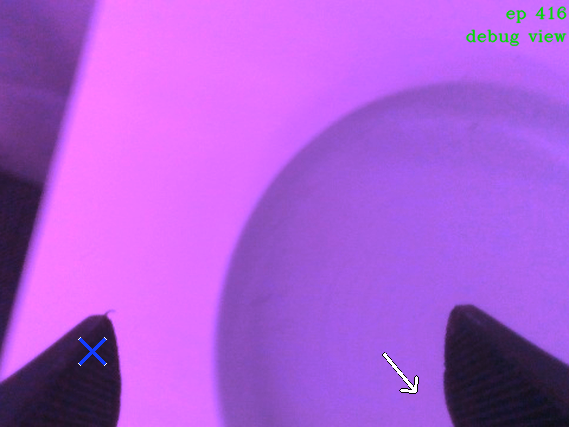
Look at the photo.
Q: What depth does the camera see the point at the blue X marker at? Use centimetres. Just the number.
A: 10.2
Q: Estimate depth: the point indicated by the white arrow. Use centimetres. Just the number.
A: 21.5
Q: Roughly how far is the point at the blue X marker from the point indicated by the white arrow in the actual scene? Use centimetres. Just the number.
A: 15.0
